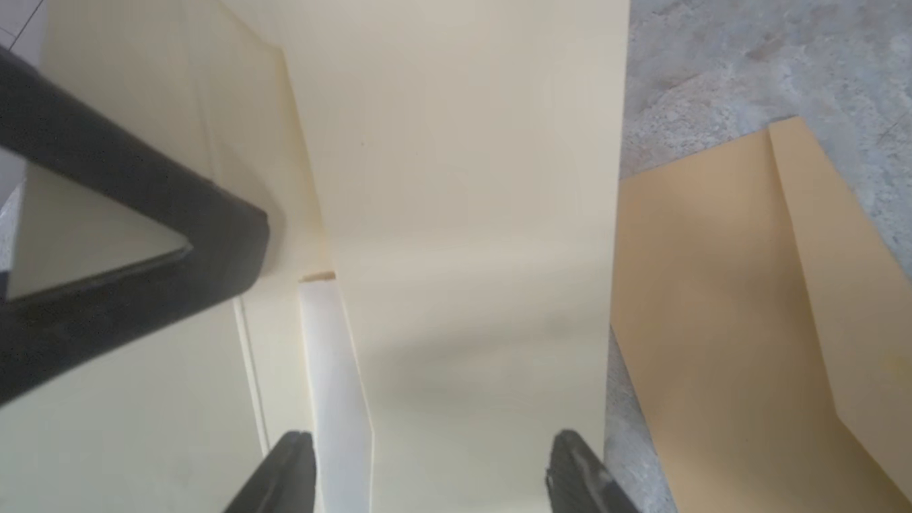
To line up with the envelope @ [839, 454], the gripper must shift right.
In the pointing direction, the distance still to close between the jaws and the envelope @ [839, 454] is 49 millimeters.
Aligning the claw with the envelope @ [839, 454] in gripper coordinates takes 154 millimeters to the right and 70 millimeters down.
